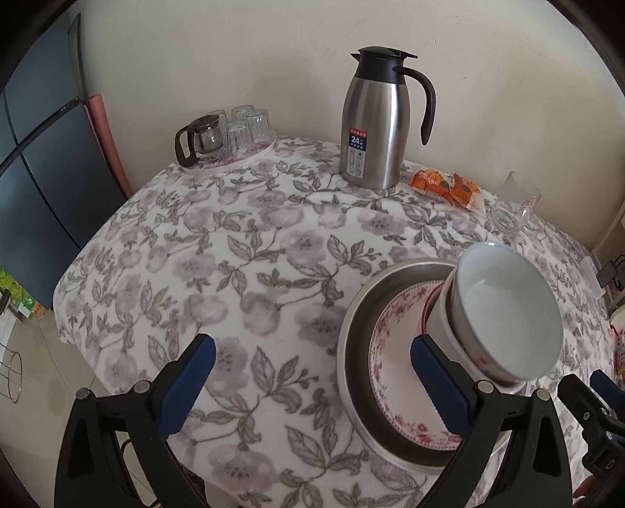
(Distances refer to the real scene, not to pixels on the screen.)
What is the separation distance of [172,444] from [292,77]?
2.490 ft

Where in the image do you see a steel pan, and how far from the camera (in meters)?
(352, 340), 0.207 meters

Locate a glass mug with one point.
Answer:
(512, 207)

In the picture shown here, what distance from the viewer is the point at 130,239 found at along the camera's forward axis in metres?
0.376

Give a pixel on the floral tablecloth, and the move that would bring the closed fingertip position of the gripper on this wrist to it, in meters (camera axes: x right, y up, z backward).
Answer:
[234, 254], offset (-0.114, 0.056, -0.214)

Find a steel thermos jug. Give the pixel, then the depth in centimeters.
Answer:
(375, 121), 33.7 centimeters

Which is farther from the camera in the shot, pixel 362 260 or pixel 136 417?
pixel 362 260

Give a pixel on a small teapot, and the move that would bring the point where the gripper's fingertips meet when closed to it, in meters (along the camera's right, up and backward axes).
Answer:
(206, 138), offset (-0.256, 0.354, -0.353)

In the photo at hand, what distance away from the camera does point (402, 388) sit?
198mm

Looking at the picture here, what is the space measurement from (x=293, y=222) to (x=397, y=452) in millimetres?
331

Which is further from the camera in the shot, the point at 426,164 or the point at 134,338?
the point at 426,164

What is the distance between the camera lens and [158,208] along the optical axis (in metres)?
0.430

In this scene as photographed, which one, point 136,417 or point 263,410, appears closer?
point 136,417

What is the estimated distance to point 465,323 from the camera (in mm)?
117

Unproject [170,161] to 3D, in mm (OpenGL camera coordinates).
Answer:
(-644, 487, -875)

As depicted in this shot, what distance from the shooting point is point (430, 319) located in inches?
6.50

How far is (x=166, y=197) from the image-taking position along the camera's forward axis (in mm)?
452

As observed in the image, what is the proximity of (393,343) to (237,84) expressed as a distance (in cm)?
74.7

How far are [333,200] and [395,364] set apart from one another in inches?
11.70

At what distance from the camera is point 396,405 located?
18.4cm

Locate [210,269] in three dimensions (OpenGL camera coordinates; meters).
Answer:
(-0.148, -0.001, -0.330)

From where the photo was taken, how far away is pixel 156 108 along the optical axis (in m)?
0.657

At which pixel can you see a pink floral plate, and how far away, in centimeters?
[395,352], 22.1 centimeters
